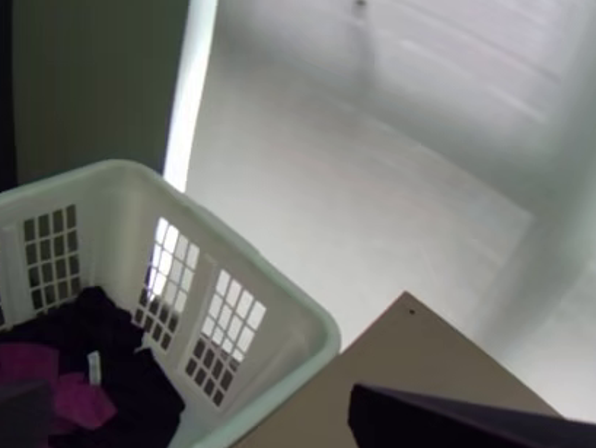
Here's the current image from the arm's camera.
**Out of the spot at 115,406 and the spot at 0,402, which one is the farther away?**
the spot at 115,406

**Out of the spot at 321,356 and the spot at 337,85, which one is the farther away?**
the spot at 337,85

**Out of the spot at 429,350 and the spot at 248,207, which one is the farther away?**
the spot at 248,207

